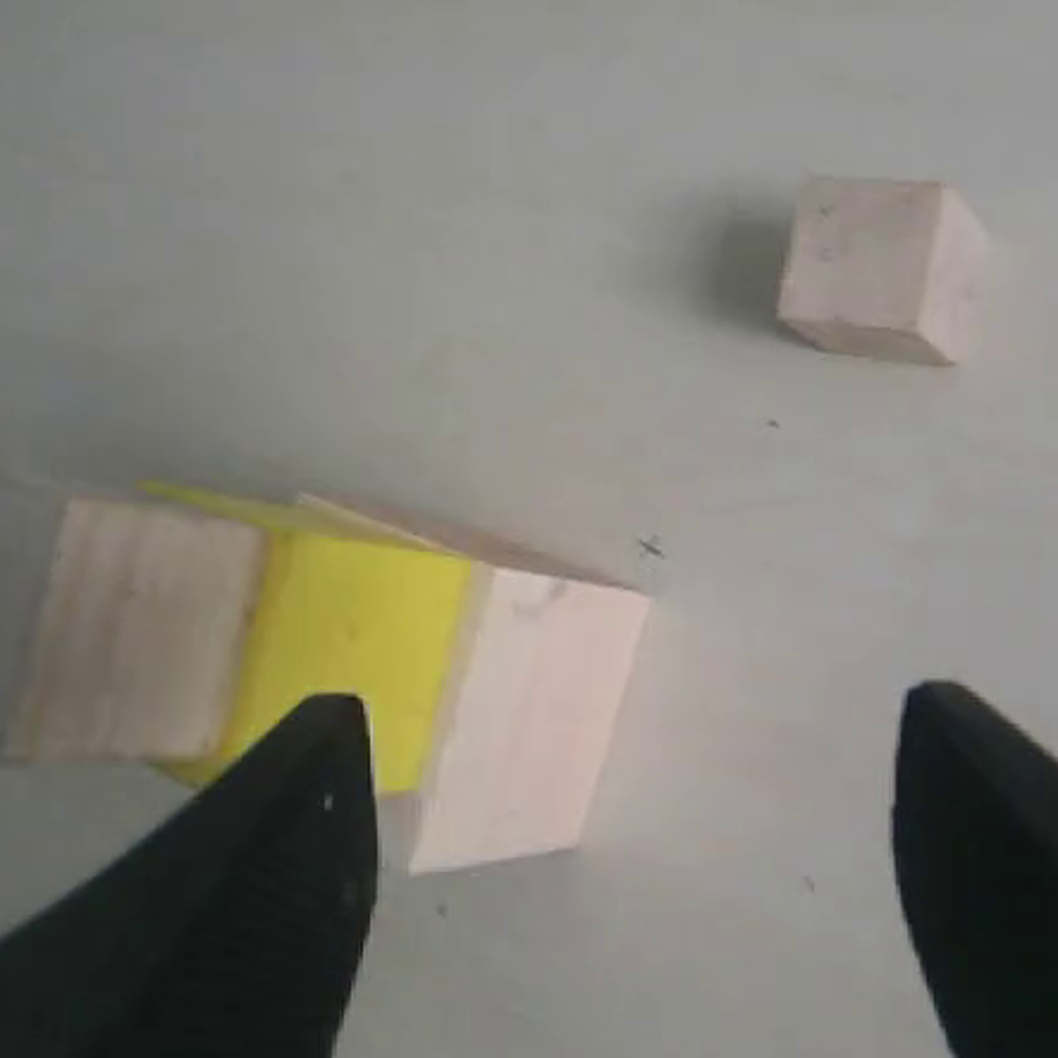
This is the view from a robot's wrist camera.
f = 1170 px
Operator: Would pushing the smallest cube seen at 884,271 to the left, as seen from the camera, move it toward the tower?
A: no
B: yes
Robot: B
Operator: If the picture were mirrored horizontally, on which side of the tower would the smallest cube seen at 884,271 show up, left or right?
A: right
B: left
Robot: B
